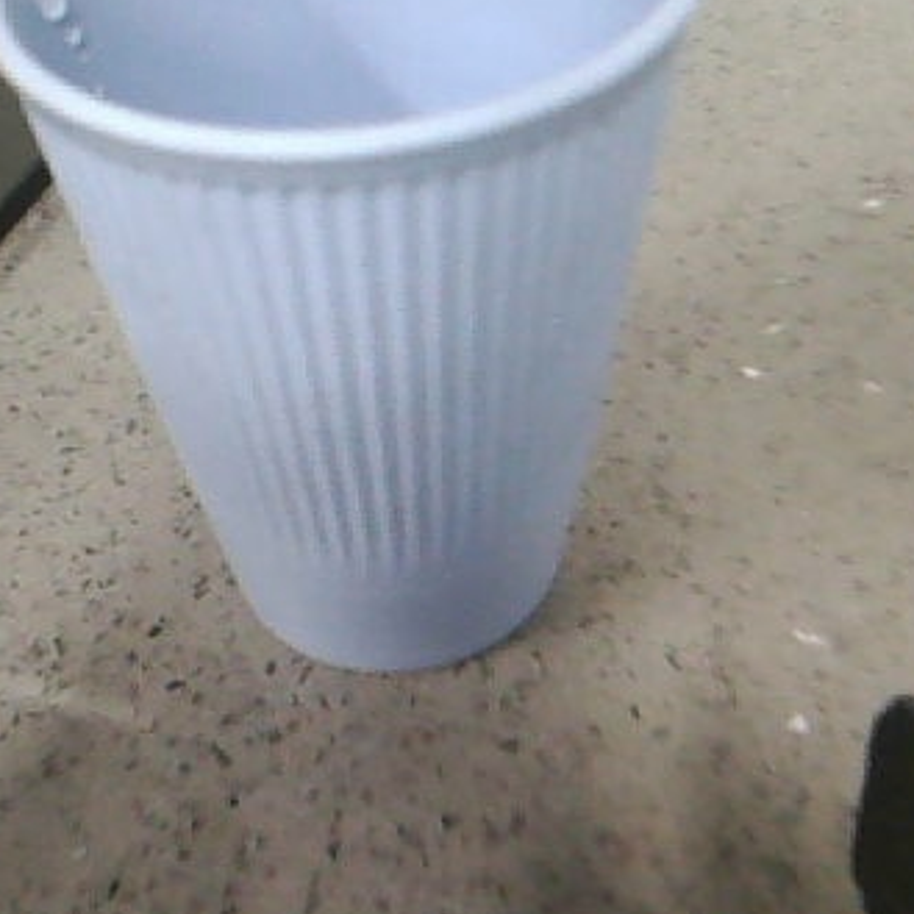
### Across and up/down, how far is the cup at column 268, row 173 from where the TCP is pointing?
1.2 centimeters left, 4.9 centimeters up.

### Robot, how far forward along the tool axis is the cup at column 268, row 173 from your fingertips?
3.3 centimeters.

